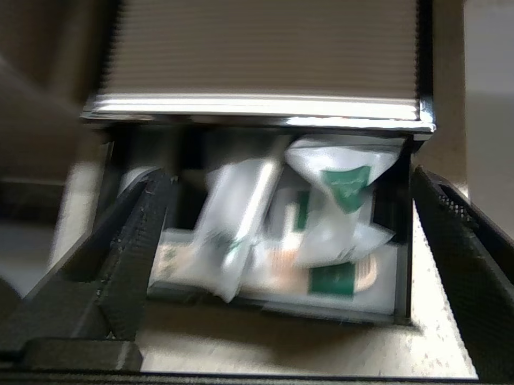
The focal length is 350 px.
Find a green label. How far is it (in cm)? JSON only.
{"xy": [342, 185], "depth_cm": 20.0}
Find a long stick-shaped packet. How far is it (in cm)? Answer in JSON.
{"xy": [241, 214], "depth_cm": 21.7}
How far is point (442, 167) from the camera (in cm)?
25.7
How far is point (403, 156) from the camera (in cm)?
21.6
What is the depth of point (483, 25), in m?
0.306
